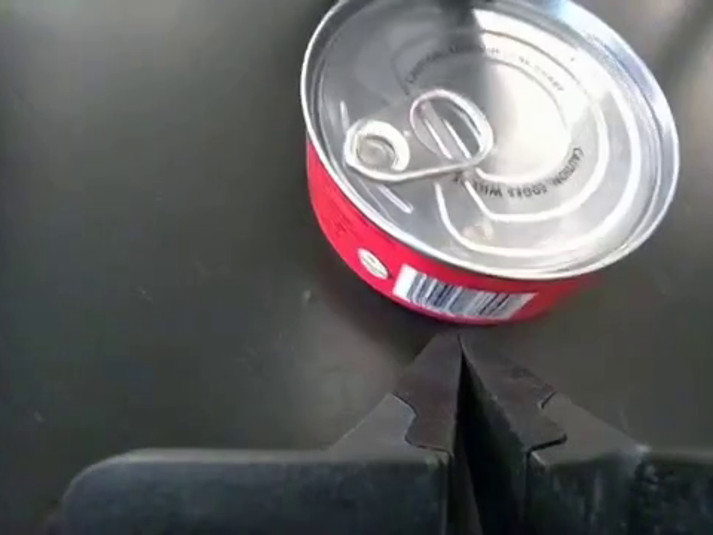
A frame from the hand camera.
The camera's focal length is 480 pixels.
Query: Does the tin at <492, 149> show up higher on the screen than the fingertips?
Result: Yes
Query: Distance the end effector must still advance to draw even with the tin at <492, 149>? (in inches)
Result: Approximately 0.4 in
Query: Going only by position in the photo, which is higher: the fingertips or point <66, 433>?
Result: The fingertips
